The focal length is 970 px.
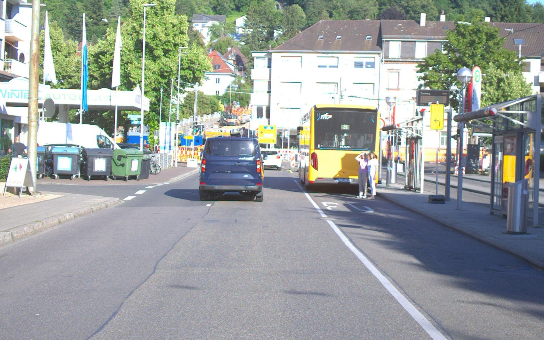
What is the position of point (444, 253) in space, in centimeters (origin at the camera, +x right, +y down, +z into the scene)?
(288, 143, 1602)

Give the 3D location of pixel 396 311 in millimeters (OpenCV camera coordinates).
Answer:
(1265, 1438, 9718)

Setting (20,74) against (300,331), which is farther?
(20,74)

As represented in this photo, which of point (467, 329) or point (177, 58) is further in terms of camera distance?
point (177, 58)

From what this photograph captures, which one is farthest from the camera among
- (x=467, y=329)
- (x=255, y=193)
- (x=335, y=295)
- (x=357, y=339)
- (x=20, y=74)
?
(x=20, y=74)

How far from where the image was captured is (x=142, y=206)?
27.5 m

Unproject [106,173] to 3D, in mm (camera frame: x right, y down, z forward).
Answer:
(-7423, 322, 43886)

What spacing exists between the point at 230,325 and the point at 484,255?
8.12m

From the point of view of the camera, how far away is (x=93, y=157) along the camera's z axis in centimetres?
4400

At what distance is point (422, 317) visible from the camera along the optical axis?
9388 millimetres

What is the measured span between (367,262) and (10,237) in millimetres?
6347

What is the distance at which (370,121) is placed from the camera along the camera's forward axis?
34985 mm

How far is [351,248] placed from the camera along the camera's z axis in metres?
16.3

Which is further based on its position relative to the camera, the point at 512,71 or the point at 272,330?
the point at 512,71

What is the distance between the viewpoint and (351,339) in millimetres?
8270

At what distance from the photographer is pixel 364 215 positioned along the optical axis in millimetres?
24836

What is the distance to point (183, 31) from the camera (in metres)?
78.4

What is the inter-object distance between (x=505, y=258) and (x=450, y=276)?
3097 millimetres

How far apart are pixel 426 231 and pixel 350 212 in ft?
18.4

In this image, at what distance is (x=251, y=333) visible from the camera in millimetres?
8392

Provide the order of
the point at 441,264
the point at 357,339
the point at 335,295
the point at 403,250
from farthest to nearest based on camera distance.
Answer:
the point at 403,250
the point at 441,264
the point at 335,295
the point at 357,339

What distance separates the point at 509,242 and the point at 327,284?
671 cm

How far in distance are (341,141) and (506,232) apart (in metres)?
15.9
